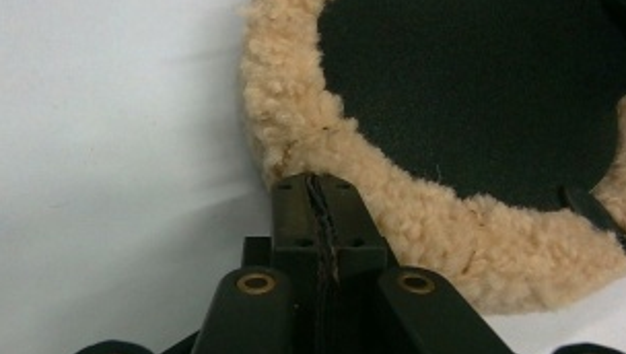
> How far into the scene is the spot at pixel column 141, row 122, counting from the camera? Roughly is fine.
13 cm.
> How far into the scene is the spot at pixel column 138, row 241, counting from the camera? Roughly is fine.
11 cm.
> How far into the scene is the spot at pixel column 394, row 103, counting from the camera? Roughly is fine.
12 cm.
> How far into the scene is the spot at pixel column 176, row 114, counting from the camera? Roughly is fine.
13 cm.
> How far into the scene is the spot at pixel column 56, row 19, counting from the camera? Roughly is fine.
14 cm.
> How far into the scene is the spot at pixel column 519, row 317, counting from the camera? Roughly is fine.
13 cm.
